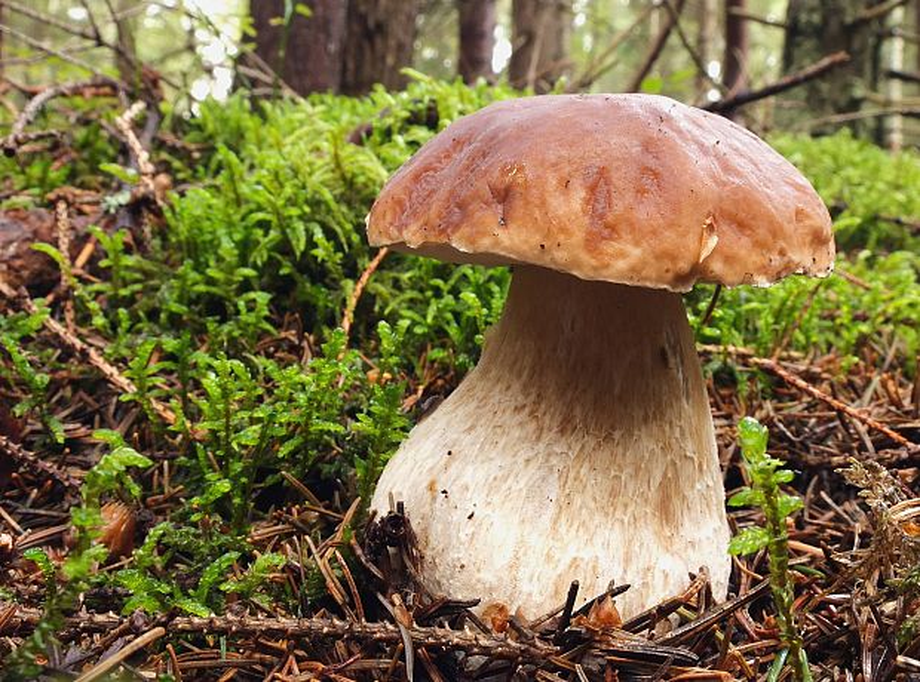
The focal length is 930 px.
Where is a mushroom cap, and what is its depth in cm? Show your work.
Position in the image: (609, 193)
Edges: (391, 180), (827, 211)
Size in pixels = √((827 − 391)² + (211 − 180)²) = 437 px
True size ≈ 9.8 cm
Distance = focal length × true size / size in pixels = 930 × 9.8 / 437 = 20.9 cm
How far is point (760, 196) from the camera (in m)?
0.210
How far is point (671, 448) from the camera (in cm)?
24.3
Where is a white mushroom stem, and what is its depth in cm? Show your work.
Position in the image: (569, 454)
Edges: (477, 596), (675, 294)
Size in pixels = √((675 − 477)² + (596 − 294)²) = 361 px
True size ≈ 9.4 cm
Distance = focal length × true size / size in pixels = 930 × 9.4 / 361 = 24.2 cm
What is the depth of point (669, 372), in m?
0.246
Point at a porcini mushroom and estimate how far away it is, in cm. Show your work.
Position in the image: (586, 340)
Edges: (529, 616), (635, 95)
Size in pixels = √((635 − 529)² + (616 − 95)²) = 532 px
True size ≈ 13.2 cm
Distance = focal length × true size / size in pixels = 930 × 13.2 / 532 = 23.1 cm
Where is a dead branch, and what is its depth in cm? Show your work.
Position in the image: (830, 401)
Edges: (748, 356), (919, 449)
Size in pixels = √((919 − 748)² + (449 − 356)²) = 195 px
True size ≈ 6.3 cm
Distance = focal length × true size / size in pixels = 930 × 6.3 / 195 = 30.0 cm
